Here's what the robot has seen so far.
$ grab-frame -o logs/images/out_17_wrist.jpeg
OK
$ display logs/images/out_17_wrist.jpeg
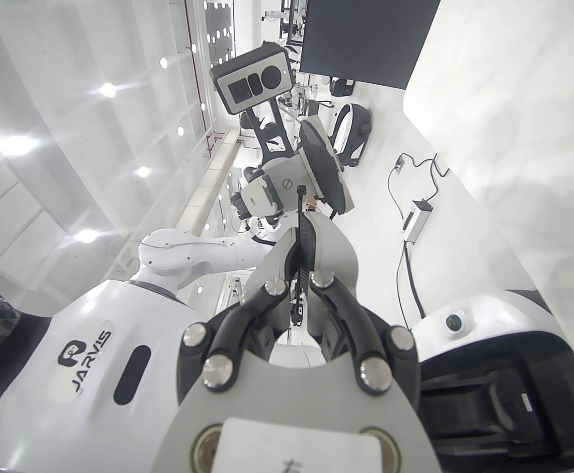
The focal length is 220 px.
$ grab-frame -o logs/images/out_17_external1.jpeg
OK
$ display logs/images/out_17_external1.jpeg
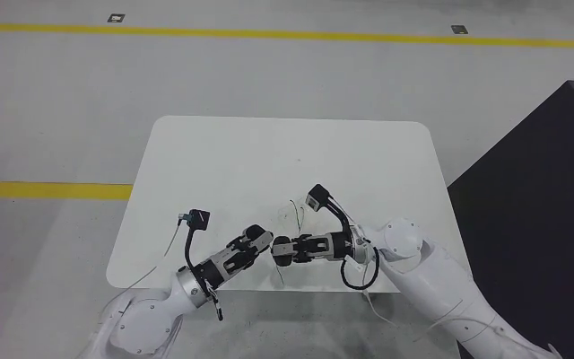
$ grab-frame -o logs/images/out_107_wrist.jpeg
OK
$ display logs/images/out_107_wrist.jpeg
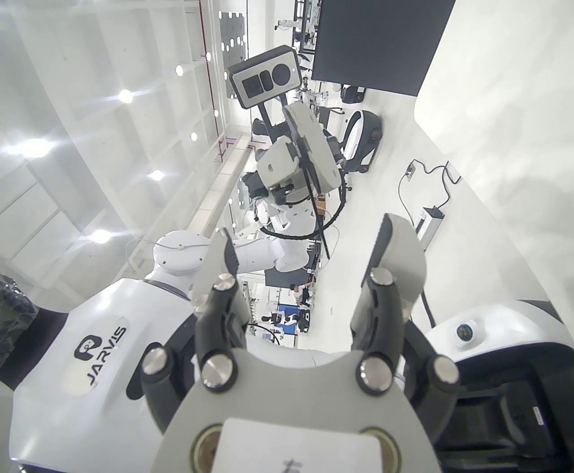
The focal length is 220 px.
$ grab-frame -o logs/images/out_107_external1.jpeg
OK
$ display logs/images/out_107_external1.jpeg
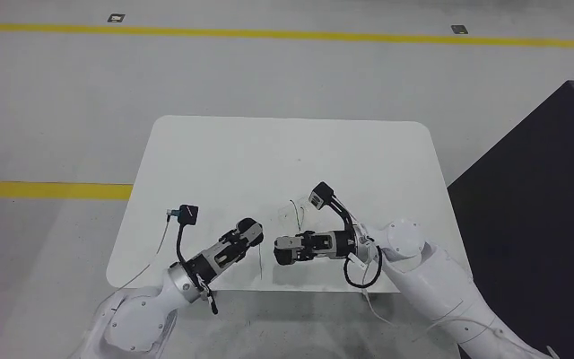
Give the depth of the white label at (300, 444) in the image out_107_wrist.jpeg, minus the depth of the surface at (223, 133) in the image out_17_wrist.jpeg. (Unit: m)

-5.92 m

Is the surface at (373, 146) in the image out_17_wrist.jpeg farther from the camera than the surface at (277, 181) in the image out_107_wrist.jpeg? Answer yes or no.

yes

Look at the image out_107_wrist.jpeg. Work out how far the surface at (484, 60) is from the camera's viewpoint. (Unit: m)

approx. 0.28 m

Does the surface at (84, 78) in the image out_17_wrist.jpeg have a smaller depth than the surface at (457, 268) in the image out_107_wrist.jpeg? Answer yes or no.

no

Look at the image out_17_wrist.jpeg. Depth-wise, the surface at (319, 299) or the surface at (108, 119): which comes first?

the surface at (319, 299)

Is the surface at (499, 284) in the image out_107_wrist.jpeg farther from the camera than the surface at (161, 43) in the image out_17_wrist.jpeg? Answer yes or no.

no

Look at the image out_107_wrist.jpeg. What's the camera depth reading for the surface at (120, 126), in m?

approx. 3.16 m

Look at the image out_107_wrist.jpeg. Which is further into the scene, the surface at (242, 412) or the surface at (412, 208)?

the surface at (412, 208)

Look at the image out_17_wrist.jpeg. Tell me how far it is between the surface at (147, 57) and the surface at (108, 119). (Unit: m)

approx. 1.43 m

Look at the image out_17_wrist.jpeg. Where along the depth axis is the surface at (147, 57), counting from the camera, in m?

approx. 3.48 m

